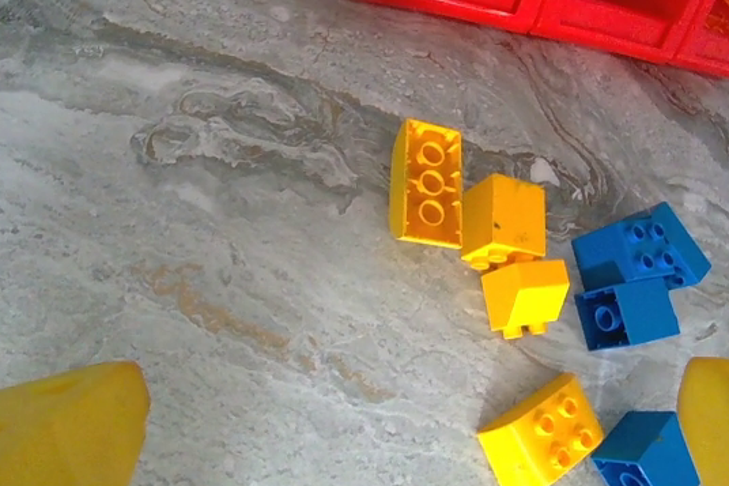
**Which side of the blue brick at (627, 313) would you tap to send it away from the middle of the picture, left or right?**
Left.

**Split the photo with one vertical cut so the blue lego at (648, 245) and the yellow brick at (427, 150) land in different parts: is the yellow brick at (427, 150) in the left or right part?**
Left.

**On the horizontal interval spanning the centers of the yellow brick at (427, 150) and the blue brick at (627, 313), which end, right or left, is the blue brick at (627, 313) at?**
Right.

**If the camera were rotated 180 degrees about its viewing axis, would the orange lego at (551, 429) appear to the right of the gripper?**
No.

